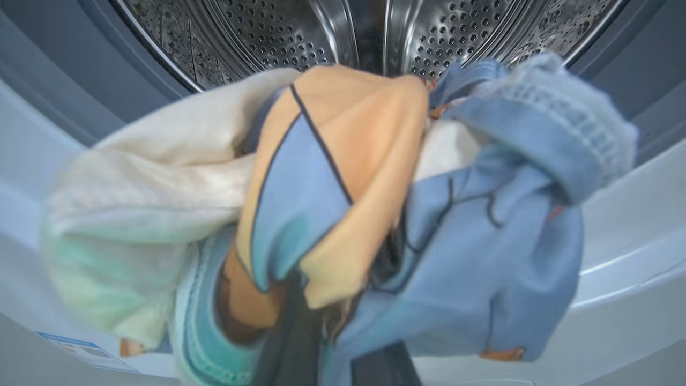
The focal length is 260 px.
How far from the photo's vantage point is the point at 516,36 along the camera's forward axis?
363 millimetres
